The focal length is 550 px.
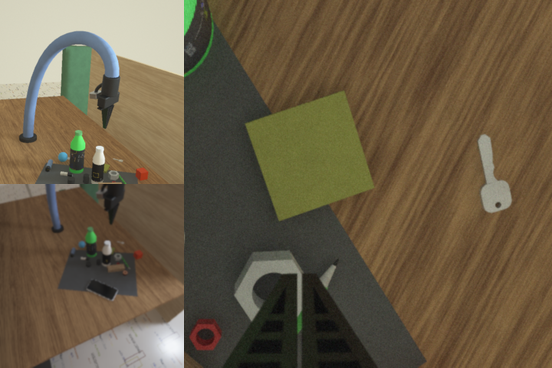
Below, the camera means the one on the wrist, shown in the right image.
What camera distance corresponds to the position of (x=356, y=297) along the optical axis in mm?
342

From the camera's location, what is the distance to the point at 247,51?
0.31 m

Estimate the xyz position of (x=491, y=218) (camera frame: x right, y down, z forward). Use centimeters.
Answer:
(7.7, 2.1, 35.4)

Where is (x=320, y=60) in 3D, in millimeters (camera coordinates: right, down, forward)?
(-27, -72, 317)

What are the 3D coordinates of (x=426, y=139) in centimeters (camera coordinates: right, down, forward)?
(3.5, -2.7, 33.7)

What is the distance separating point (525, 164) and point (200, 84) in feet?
0.67

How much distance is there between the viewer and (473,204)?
35.0 cm

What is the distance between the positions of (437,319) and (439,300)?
0.01 meters

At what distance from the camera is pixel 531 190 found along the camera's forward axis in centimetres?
35.7

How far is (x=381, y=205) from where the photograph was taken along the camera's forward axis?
33.7cm

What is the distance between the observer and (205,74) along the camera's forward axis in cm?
30.3

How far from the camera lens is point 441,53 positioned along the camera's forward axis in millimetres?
332

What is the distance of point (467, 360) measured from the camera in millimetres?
365

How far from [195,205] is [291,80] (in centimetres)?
9.2

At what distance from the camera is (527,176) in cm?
35.5
